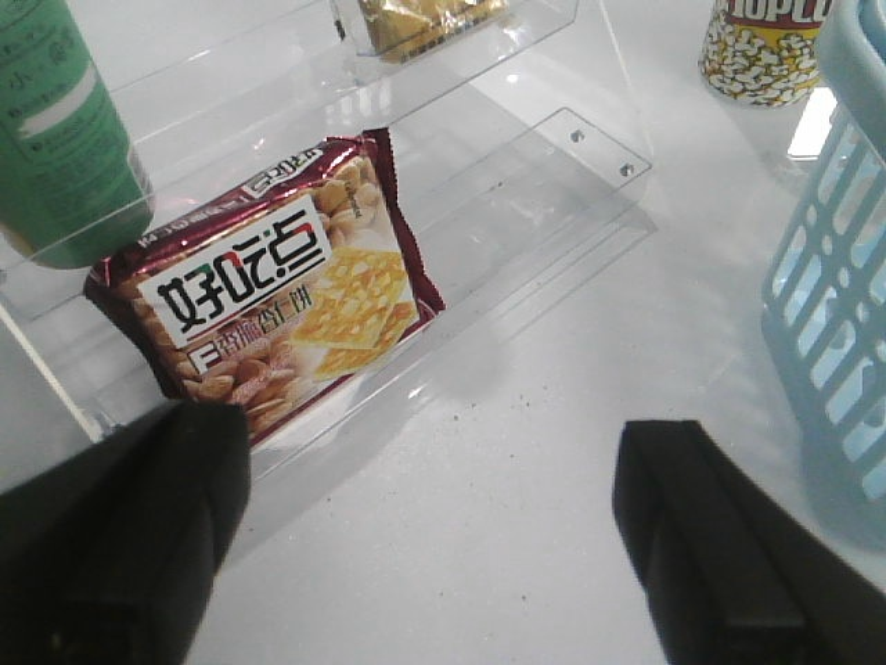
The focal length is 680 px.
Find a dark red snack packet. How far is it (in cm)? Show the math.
Pixel: (272, 291)
Edges: (151, 367), (403, 219)
Span in the image = sqrt((403 - 151)**2 + (367 - 219)**2) = 292 px
Actual span ~ 13.7 cm
Depth = focal length * actual span / span in the image = 680 * 13.7 / 292 = 31.9 cm
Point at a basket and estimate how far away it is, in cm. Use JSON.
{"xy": [825, 280], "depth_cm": 32.7}
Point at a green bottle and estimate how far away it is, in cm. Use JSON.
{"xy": [72, 172], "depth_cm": 26.8}
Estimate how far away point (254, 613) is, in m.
0.317
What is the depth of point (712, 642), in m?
0.072
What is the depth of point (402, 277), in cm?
35.6
